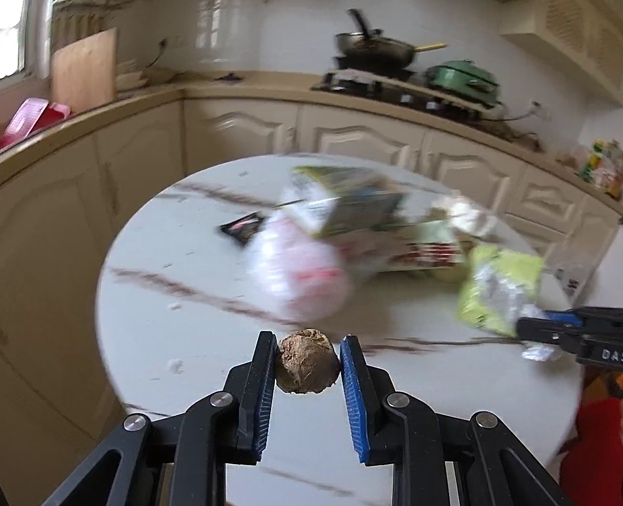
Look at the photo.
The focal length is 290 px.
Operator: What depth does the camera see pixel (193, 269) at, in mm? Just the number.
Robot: 230
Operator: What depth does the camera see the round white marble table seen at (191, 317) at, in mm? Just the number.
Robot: 191
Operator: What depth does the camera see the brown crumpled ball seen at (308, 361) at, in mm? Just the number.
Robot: 104
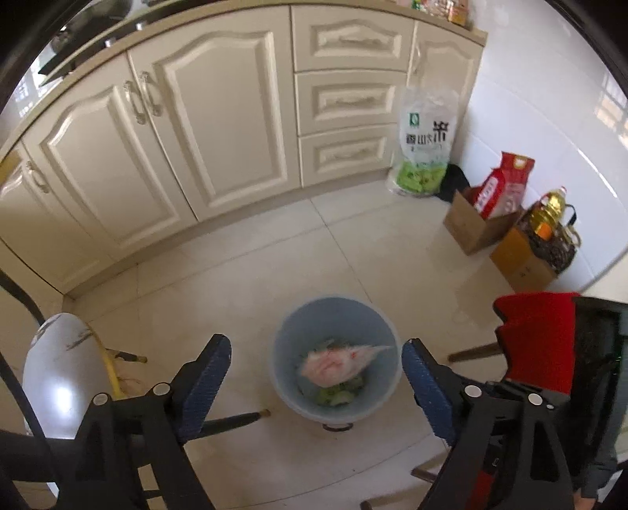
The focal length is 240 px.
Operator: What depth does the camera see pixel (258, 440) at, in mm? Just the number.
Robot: 527
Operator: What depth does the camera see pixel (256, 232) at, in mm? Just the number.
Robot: 866
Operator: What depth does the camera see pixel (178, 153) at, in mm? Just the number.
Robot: 518
